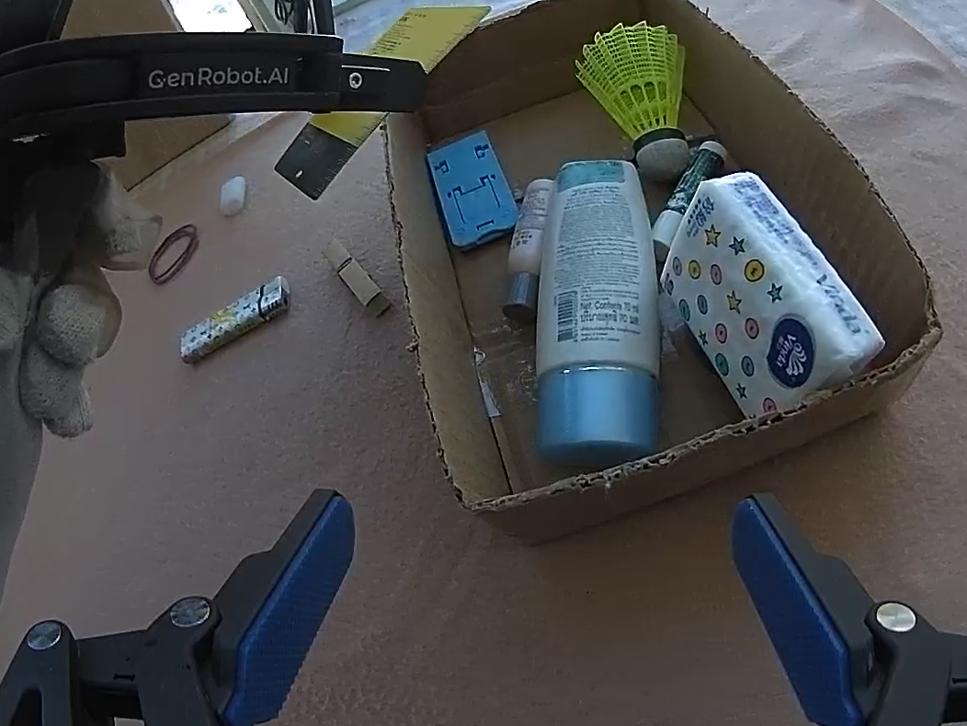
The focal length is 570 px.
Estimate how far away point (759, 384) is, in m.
0.170
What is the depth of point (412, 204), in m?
0.250
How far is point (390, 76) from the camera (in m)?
0.165
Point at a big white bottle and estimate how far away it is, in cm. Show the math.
Position in the image: (596, 306)
Endpoints: (539, 315), (657, 314)
Span in the image = √((657 − 539)² + (315 − 314)²) = 118 px
Real span ≈ 4.5 cm
Distance from the camera = focal length × real span ÷ span in the image = 570 × 4.5 ÷ 118 = 21.7 cm
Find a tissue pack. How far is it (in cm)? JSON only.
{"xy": [775, 318], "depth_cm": 15.5}
